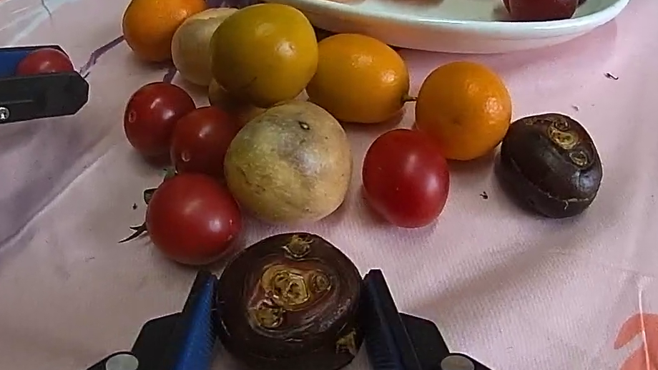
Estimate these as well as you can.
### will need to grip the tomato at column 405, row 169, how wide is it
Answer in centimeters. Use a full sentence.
The width of the tomato at column 405, row 169 is 2.8 cm.

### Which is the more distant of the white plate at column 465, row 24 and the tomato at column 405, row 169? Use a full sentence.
Ranking the white plate at column 465, row 24 and the tomato at column 405, row 169 by depth, the farther comes out as the white plate.

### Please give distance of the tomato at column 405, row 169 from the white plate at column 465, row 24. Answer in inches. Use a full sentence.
The real-world distance between the tomato at column 405, row 169 and the white plate at column 465, row 24 is approximately 2.7 in.

